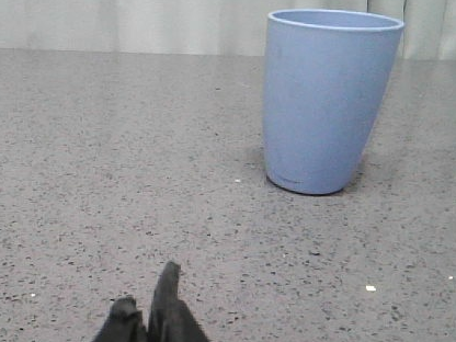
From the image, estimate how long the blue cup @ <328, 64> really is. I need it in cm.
approximately 12cm

